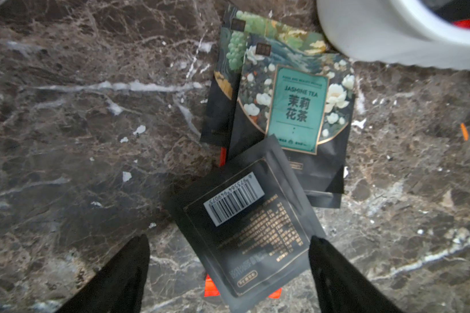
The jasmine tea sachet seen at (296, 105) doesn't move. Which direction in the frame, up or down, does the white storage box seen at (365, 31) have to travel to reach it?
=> down
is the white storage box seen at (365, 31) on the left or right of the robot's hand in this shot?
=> right
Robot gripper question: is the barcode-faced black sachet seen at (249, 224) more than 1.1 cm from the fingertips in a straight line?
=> yes
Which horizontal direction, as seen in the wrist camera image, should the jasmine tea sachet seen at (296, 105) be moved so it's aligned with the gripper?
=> left
